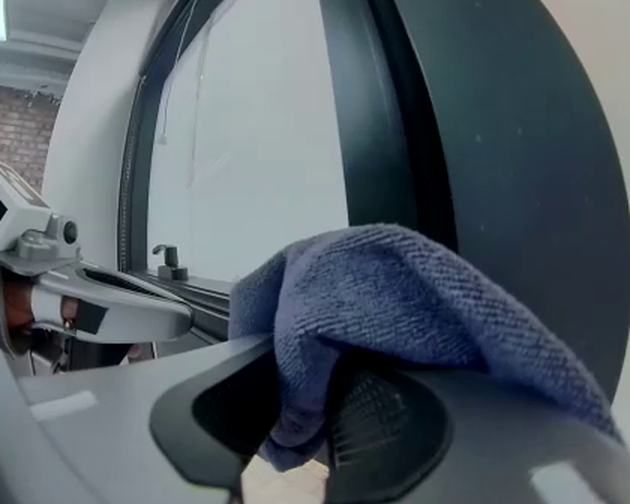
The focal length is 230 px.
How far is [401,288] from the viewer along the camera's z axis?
77 millimetres

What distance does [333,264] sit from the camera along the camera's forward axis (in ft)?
0.269

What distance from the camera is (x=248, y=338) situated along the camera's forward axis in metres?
0.098

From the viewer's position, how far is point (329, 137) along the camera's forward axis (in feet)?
0.687

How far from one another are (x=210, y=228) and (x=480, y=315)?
15.06 inches

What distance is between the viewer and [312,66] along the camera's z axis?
8.55 inches

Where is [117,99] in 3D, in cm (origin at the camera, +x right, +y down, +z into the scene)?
(-77.3, -57.9, 58.8)

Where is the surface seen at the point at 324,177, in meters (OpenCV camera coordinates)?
(0.010, -0.073, 0.215)

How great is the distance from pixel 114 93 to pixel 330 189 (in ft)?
3.386

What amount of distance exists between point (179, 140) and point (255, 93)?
32.7 cm

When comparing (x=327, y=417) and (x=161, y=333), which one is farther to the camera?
(x=161, y=333)

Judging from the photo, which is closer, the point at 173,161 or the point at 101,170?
the point at 173,161

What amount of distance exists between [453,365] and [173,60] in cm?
101.1

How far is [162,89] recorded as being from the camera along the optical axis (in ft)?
2.134

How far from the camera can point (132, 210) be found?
0.619 metres

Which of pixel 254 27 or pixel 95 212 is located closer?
pixel 254 27

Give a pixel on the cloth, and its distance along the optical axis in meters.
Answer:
(426, 299), 0.075 meters

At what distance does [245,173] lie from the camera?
0.298m
